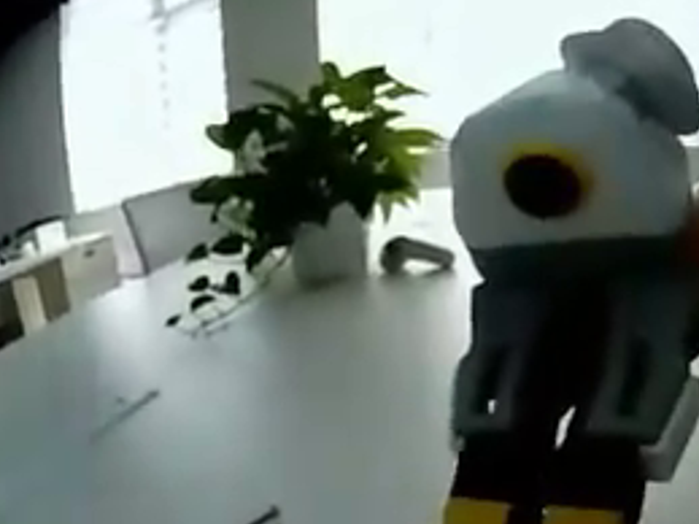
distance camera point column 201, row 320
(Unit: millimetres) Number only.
867
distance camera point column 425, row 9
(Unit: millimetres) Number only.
2459
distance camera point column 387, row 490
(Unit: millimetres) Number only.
360
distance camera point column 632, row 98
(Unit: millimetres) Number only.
155
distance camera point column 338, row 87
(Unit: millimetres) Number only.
894
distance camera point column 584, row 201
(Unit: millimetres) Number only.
155
